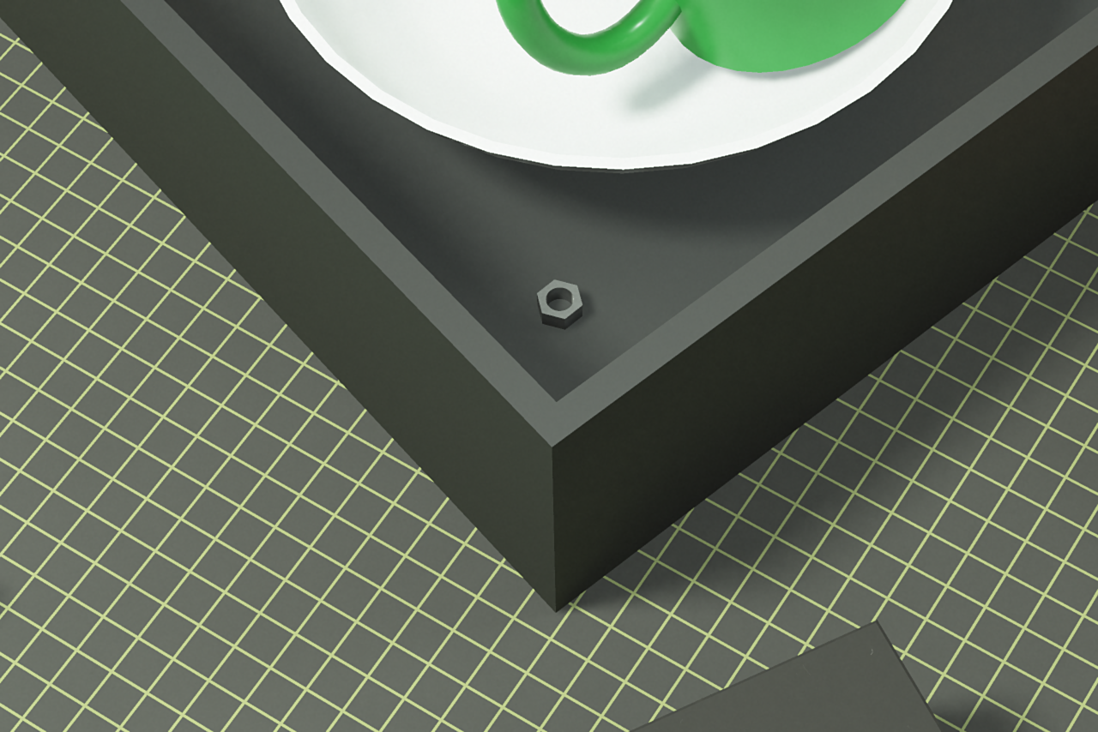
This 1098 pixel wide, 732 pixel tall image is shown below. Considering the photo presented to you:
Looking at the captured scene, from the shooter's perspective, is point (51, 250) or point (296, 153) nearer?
point (296, 153)

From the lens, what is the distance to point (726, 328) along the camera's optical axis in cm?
57.1

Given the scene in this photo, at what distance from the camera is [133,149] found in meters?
0.68

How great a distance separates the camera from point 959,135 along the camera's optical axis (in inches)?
23.21

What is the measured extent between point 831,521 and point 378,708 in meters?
0.11

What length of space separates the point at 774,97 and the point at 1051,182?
2.79 inches

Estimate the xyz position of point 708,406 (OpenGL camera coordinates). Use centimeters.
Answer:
(3.4, -0.9, -59.3)

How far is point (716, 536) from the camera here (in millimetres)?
626

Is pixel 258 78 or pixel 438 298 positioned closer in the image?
pixel 438 298

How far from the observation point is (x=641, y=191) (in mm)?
670

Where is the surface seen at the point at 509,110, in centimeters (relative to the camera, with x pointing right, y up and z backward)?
(-1.0, 6.2, -67.3)

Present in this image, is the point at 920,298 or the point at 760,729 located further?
the point at 920,298

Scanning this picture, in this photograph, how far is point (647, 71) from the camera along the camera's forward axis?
2.243 ft

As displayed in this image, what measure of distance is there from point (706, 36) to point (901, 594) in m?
0.14

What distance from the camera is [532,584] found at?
0.62 meters

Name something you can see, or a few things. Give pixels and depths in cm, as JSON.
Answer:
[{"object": "nut", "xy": [559, 293], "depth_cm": 65.3}]

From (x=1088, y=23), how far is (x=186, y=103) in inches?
7.78

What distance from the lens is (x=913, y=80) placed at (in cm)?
68.6
